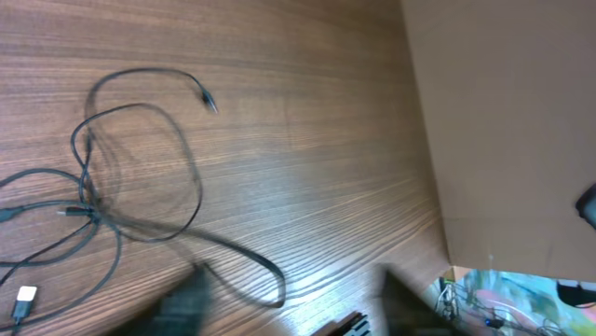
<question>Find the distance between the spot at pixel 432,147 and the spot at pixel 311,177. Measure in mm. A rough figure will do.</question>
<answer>452 millimeters</answer>
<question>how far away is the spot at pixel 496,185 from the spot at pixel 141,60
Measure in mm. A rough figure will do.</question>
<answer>795 millimeters</answer>
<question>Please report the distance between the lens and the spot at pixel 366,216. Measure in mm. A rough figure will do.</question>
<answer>650 millimeters</answer>
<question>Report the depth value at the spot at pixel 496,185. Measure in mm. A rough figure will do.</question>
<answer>734 millimeters</answer>
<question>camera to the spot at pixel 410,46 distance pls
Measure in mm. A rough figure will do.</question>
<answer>835 millimeters</answer>
